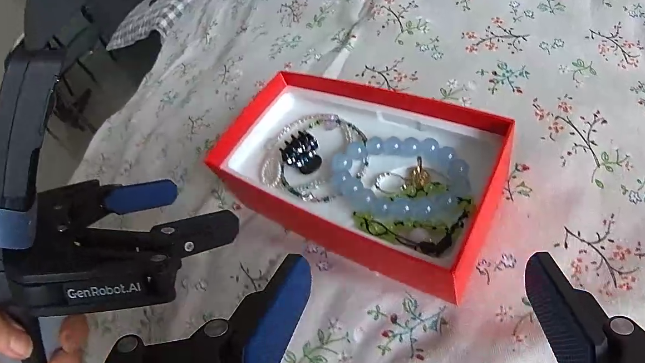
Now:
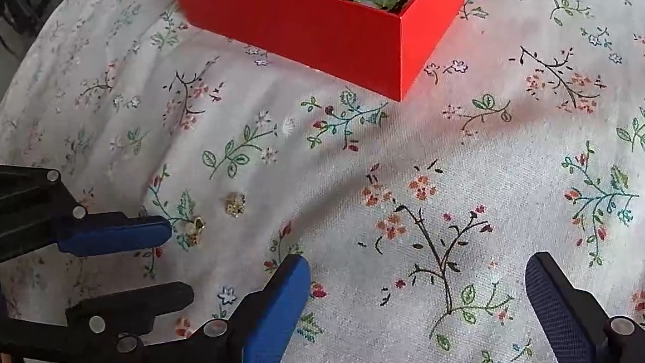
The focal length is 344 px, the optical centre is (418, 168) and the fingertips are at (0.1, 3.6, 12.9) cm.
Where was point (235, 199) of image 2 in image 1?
out of view
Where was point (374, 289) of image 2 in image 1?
out of view
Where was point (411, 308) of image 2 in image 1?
out of view
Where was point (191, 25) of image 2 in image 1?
[244, 206]
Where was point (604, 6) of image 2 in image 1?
[643, 149]
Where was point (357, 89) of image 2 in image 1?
[416, 294]
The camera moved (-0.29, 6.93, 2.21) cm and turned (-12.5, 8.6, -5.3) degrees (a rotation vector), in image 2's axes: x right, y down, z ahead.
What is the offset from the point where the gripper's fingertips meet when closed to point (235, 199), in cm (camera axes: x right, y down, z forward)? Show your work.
Same point in image 1: out of view, so can't triangulate
Depth by eye ≈ 14.7 cm
Right of the camera ≈ -8.7 cm
Down from the camera ≈ 1.5 cm
Offset = (right, down, depth) − fingertips = (-8.7, 1.5, 14.7) − (0.1, 3.6, 12.9) = (-8.8, -2.1, 1.8) cm
Is that point where the fingertips would close? no
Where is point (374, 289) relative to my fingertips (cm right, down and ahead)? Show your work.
Same point in image 1: out of view, so can't triangulate
Depth by eye ≈ 13.0 cm
Right of the camera ≈ -1.8 cm
Down from the camera ≈ 4.8 cm
Offset = (right, down, depth) − fingertips = (-1.8, 4.8, 13.0) − (0.1, 3.6, 12.9) = (-1.9, 1.2, 0.1) cm
Is that point where the fingertips would close? maybe
